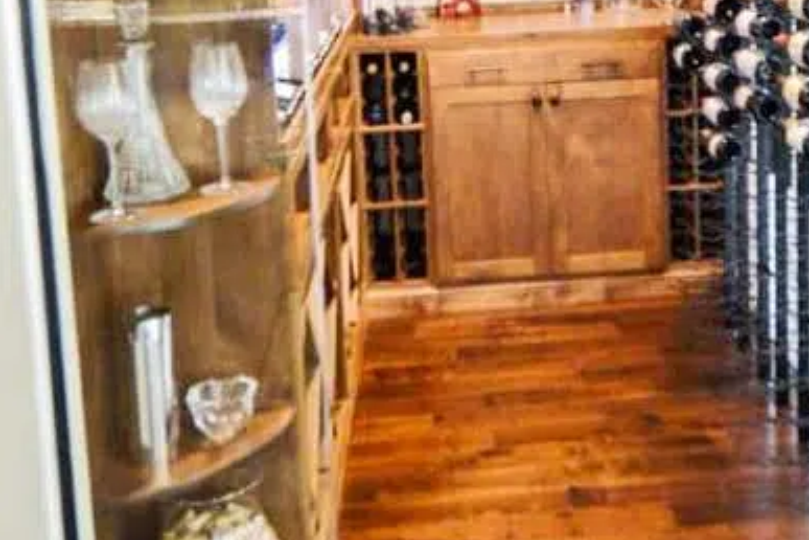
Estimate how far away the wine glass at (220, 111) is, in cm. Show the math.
Opposite edges: (219, 41), (219, 188)
Actual size: about 26.2 cm
Size in the image = 188 - 41 = 147 px
Focal length: about 1290 px
Depth = focal length * actual size / size in the image = 1290 * 26.2 / 147 = 229.9 cm
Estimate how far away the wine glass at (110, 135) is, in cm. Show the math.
Opposite edges: (106, 60), (106, 206)
Actual size: about 23.7 cm
Size in the image = 206 - 60 = 146 px
Depth = focal length * actual size / size in the image = 1290 * 23.7 / 146 = 209.4 cm
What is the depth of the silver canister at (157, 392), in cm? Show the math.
Opposite edges: (149, 307), (159, 478)
Actual size: about 29.5 cm
Size in the image = sqrt((159 - 149)^2 + (478 - 307)^2) = 171 px
Depth = focal length * actual size / size in the image = 1290 * 29.5 / 171 = 222.5 cm
